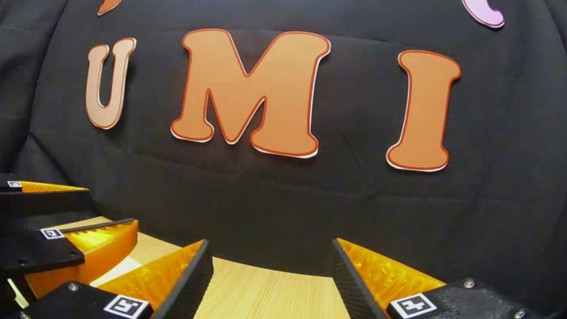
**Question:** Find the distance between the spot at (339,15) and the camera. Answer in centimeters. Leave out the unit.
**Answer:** 48.2

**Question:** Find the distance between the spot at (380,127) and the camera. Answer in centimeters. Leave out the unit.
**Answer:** 51.4

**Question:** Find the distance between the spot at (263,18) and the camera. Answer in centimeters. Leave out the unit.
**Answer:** 50.7

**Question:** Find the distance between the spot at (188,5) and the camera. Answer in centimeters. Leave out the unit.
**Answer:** 52.6

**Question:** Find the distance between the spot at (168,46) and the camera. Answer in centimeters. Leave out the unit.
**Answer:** 54.9

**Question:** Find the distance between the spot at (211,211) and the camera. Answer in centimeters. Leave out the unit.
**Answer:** 61.7

